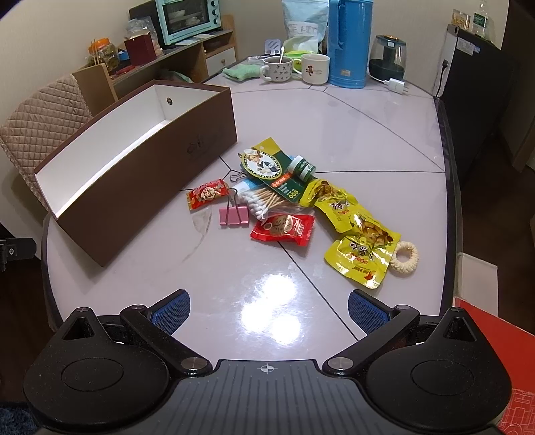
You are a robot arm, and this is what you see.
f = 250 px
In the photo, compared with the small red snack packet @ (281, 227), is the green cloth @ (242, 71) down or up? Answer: Up
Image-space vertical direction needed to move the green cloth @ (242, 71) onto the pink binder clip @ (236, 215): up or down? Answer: Down
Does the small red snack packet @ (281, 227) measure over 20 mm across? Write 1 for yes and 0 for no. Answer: 1
